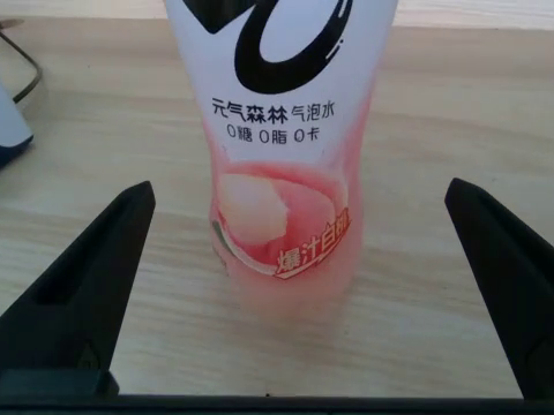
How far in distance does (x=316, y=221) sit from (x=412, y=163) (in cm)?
15.6

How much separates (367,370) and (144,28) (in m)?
0.49

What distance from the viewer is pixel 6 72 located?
1.307ft

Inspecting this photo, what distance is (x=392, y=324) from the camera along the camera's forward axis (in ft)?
0.56

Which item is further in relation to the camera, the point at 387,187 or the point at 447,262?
the point at 387,187

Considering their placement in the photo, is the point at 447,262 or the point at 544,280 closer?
the point at 544,280

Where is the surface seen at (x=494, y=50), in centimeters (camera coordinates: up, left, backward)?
(16.2, -22.4, -38.4)

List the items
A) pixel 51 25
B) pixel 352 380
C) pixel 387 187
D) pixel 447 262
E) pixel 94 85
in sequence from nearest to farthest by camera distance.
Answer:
pixel 352 380
pixel 447 262
pixel 387 187
pixel 94 85
pixel 51 25

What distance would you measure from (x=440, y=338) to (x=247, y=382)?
0.284 ft

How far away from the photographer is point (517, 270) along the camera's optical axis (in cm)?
8.7

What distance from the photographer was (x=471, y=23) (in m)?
0.43

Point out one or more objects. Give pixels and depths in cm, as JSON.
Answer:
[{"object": "bottle", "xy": [283, 150], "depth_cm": 10.4}]

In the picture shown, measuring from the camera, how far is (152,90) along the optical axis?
0.35m

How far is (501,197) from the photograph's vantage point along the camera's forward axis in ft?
0.75

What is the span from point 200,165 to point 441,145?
173mm

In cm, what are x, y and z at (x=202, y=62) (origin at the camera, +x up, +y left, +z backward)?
(3.5, 1.8, -9.0)

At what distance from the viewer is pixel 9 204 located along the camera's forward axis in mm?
238

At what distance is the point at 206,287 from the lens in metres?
0.19
